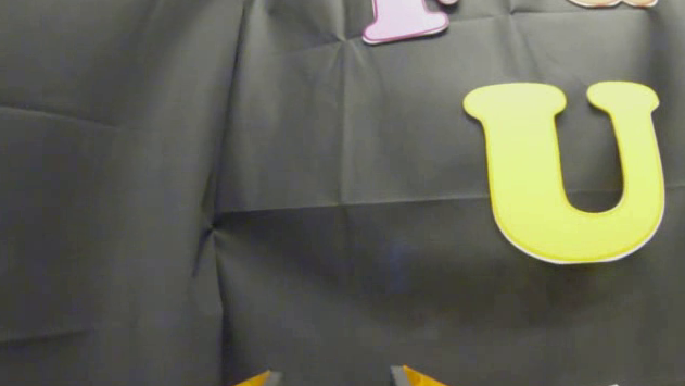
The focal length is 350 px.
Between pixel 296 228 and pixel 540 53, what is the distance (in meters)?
0.405

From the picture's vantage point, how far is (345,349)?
1.272 feet

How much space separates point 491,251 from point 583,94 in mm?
244

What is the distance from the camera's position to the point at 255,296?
0.451m

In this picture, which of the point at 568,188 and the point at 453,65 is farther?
the point at 453,65

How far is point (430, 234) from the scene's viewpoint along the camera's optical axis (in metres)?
0.364

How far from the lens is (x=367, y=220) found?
1.304ft

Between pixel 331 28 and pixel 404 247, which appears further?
pixel 331 28

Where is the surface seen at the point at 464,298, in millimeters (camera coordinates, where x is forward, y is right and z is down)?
(341, 132, 127)

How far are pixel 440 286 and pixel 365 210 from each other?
0.131 metres

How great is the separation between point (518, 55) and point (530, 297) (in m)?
0.323

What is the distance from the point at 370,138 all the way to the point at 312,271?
200mm

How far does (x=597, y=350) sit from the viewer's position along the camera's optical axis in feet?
0.877

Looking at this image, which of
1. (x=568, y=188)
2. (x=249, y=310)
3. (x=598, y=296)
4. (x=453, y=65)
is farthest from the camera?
(x=249, y=310)

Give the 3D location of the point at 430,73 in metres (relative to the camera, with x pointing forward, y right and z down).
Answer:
(0.399, 0.109, -0.171)

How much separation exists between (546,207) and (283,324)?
0.366 metres

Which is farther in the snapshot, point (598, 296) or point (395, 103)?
point (395, 103)

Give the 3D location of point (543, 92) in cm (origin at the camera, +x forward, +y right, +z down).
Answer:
(33.3, 22.8, -13.4)

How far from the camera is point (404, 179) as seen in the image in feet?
1.293

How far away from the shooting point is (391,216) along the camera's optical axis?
1.265ft

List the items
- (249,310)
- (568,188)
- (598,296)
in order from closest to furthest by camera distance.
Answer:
(598,296), (568,188), (249,310)

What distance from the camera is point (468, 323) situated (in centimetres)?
33.6

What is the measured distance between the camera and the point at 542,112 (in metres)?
0.333
